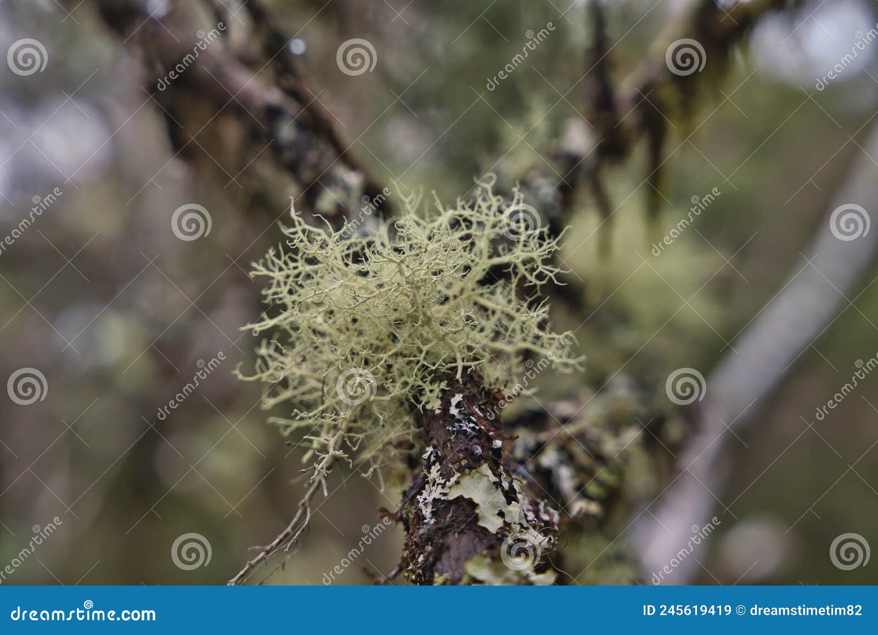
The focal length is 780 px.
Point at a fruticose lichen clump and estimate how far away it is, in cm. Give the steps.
Pixel: (401, 318)
Edges: (246, 378), (557, 247)
Apparent span = sqrt((557 - 246)^2 + (378 - 247)^2) = 337 px
Physical span: about 7.0 cm
Depth = focal length * physical span / apparent span = 780 * 7.0 / 337 = 16.2 cm
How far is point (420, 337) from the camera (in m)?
0.158
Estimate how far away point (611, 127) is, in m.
0.202
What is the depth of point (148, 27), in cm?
20.5
